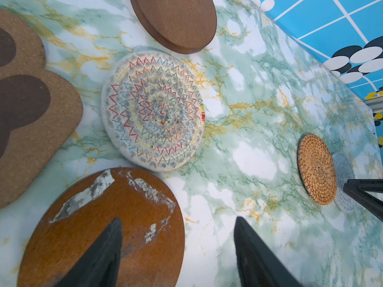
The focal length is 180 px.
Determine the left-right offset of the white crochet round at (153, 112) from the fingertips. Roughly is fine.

The left-right offset of the white crochet round at (153, 112) with respect to the end effector is 2 cm to the left.

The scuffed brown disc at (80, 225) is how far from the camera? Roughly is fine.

By my estimate, the scuffed brown disc at (80, 225) is 12 cm from the camera.

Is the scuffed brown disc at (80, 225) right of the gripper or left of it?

Compared with the jaws, the scuffed brown disc at (80, 225) is off to the left.

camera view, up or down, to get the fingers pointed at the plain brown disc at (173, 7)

For pointing at the plain brown disc at (173, 7), the required shift in the wrist image is up.

